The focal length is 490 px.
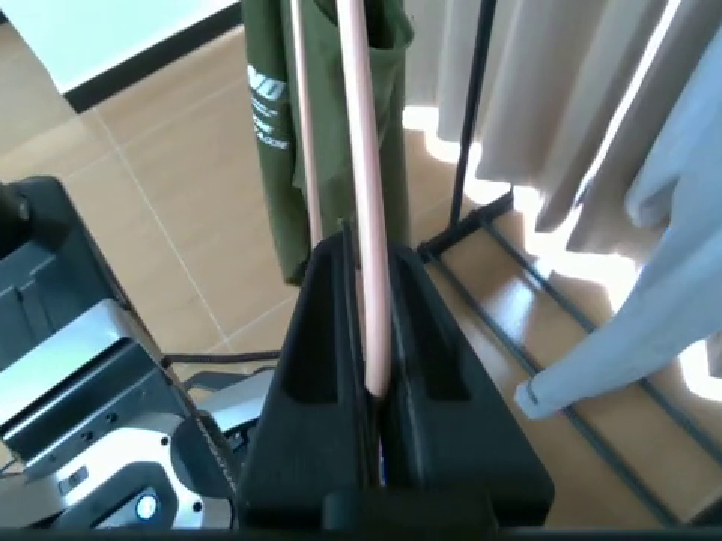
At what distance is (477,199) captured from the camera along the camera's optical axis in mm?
1249

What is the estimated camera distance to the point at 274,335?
1154mm

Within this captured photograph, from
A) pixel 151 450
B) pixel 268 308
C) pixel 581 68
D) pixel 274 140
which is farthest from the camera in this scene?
pixel 268 308

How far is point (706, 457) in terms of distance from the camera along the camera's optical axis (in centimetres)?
93.2

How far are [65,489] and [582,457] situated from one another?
0.902 meters

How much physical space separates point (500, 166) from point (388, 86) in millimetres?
761

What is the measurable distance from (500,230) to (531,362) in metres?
0.326

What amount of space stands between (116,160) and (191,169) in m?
0.277

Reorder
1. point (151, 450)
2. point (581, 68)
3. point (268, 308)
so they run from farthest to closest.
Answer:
point (268, 308), point (581, 68), point (151, 450)

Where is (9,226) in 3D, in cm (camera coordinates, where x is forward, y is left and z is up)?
(45.8, 34.6, 4.4)

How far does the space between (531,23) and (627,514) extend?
888mm

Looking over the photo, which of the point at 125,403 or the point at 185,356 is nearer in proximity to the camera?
the point at 125,403

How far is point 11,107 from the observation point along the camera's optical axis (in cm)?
168.6

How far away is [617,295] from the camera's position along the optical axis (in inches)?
43.21

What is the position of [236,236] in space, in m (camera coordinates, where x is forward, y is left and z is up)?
(1.290, 0.331, 0.090)

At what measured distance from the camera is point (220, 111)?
1.514 m

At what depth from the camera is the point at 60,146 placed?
1.549m

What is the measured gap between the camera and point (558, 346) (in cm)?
107.3

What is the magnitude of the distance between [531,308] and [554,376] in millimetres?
317

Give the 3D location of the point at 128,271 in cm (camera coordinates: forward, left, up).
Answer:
(129.4, 63.3, -0.2)

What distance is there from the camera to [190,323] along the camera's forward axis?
47.07 inches

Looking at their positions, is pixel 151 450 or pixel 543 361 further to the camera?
pixel 543 361

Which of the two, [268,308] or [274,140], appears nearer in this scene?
[274,140]
